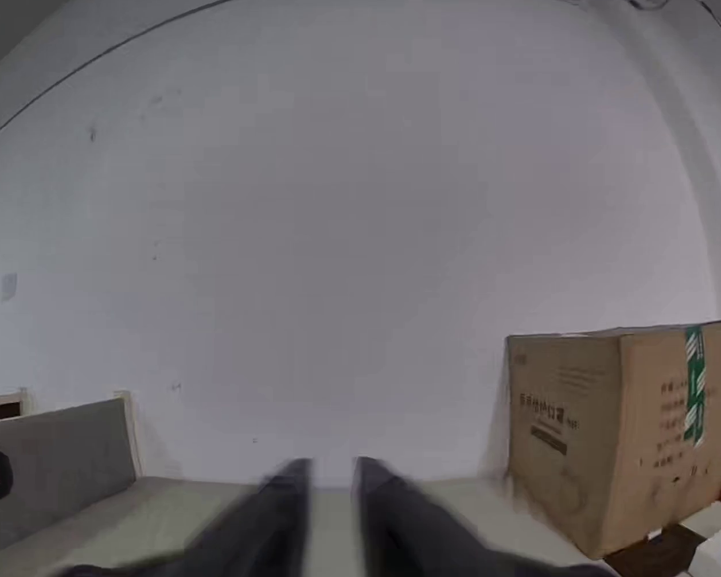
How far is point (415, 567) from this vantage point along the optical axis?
1.98 inches

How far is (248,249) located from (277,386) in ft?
1.709

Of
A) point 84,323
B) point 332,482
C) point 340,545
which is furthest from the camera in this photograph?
point 84,323

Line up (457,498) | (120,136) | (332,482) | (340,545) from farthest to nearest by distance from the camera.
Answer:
(120,136) → (332,482) → (457,498) → (340,545)

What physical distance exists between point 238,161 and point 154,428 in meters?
1.172

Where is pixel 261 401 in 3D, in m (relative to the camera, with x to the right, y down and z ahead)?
(-0.355, 0.401, 1.082)

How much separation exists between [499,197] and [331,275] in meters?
0.709

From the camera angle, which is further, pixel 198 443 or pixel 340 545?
pixel 198 443

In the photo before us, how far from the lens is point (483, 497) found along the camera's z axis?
2.717ft

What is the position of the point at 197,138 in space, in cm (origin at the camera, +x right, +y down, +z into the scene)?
(-72.0, -70.8, 127.3)

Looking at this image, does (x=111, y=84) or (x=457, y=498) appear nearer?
(x=457, y=498)

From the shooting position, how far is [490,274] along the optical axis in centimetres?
113.2

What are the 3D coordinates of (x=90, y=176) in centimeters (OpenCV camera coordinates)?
(-140.6, -65.4, 127.9)

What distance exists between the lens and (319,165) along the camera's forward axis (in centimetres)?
121.9

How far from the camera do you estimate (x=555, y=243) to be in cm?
114.0

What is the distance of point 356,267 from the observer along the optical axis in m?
1.151

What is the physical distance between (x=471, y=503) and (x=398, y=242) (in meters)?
0.900

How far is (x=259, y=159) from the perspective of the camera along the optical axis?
1236 mm

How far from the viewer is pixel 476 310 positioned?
43.92 inches

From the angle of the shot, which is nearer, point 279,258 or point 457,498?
point 457,498

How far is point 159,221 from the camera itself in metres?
1.212

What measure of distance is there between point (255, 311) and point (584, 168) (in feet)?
4.932

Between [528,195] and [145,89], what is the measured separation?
2.006 meters
